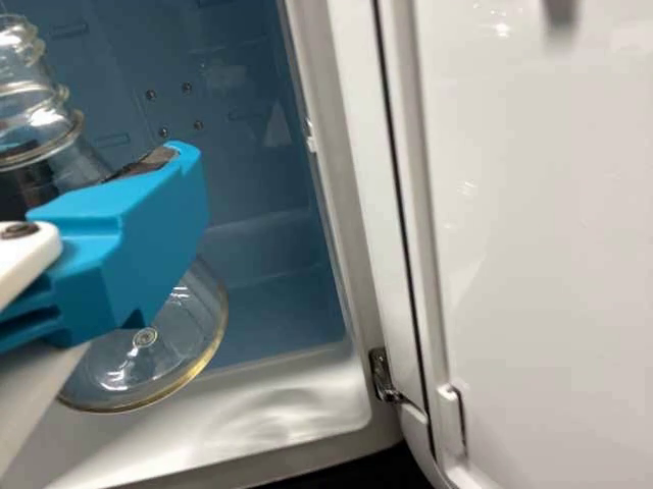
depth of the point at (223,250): 42 cm.
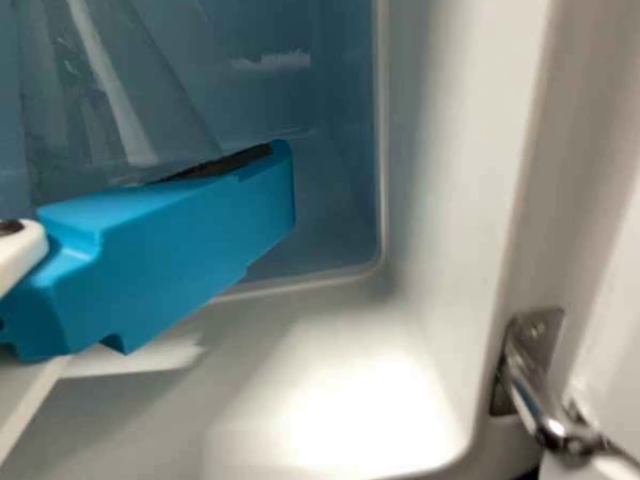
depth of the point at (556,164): 7 cm.
